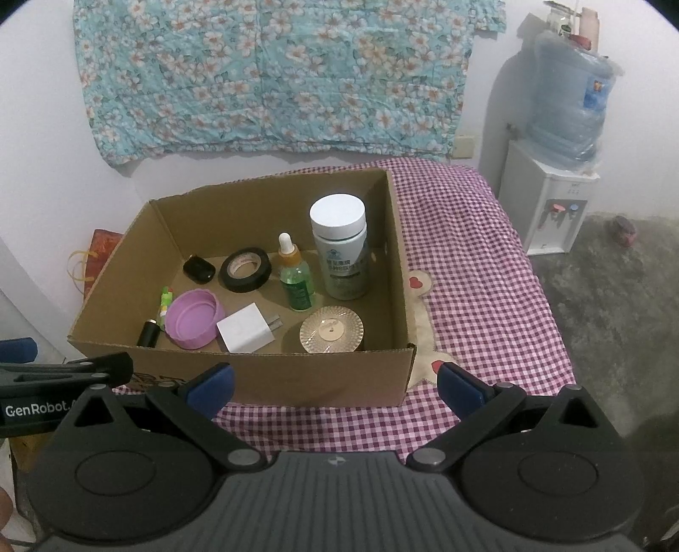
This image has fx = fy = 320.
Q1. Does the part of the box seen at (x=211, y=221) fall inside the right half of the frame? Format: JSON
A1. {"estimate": "no"}

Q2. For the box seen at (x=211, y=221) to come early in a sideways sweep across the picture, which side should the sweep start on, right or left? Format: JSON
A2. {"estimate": "left"}

